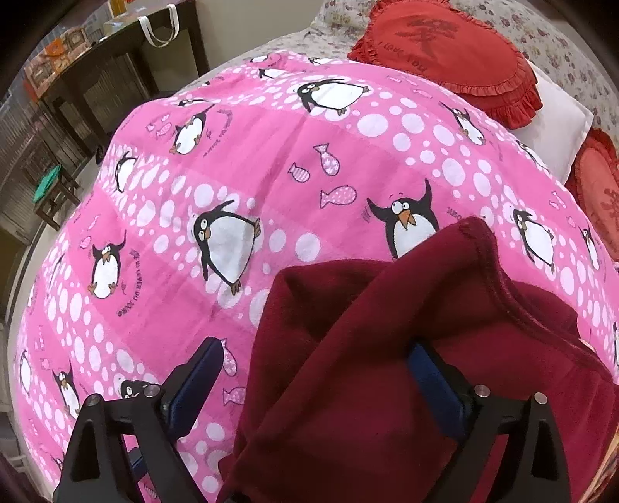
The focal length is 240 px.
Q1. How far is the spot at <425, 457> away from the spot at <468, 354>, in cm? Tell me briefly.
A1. My estimate is 5.3 centimetres.

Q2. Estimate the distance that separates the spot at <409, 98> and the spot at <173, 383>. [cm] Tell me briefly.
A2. Roughly 22.1 centimetres.

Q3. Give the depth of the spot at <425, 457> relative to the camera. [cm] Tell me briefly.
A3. Roughly 7.8 centimetres.

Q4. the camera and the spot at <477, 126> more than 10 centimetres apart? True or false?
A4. true

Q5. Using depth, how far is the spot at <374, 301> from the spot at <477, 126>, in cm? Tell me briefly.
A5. I'd say 19.6 centimetres.

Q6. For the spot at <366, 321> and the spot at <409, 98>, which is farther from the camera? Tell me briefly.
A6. The spot at <409, 98>.

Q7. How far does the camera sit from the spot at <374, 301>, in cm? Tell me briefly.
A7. Roughly 8.1 centimetres from the viewpoint.

